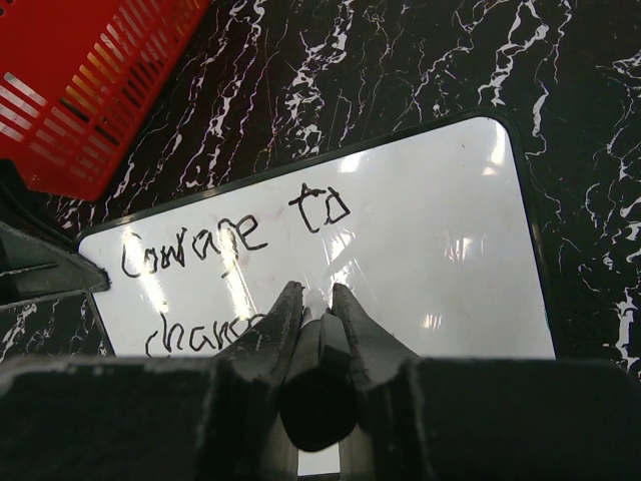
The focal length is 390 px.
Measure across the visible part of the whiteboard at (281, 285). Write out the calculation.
Real size: about 28.8 cm
Edges: (102, 323), (528, 233)
Size in the image = sqrt((528 - 102)^2 + (323 - 233)^2) = 435 px
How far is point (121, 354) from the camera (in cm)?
28.5
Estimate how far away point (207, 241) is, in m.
0.25
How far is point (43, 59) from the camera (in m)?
0.39
